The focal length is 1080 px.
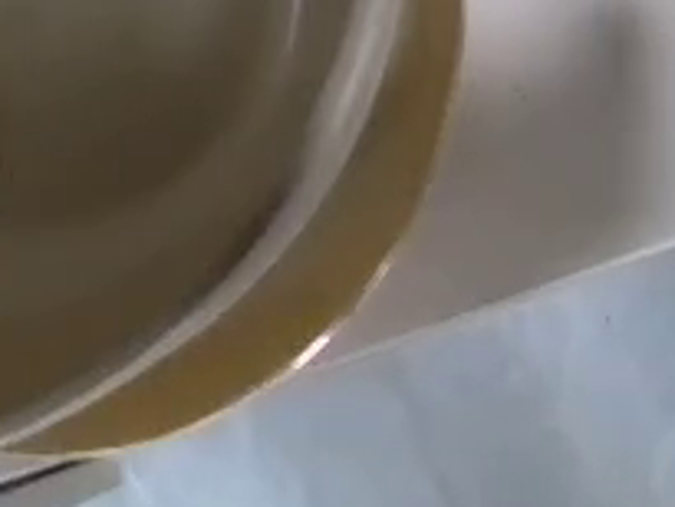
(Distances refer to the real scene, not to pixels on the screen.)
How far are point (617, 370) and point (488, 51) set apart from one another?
40.8 centimetres

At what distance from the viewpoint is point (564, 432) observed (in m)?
0.567

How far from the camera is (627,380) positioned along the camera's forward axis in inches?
21.93

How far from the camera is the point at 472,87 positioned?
0.588 feet

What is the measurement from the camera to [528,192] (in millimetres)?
177

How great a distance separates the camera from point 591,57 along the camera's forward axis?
0.173 metres

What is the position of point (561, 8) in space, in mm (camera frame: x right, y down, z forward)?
(37, -40, 175)

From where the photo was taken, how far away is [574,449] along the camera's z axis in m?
0.566

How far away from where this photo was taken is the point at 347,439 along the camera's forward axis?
60.2 cm

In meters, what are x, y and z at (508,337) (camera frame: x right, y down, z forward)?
(0.090, 0.043, 0.578)

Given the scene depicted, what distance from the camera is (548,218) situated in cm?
17.6

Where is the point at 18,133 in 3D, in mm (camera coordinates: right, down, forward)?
(-52, -20, 173)

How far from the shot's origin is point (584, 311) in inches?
22.27
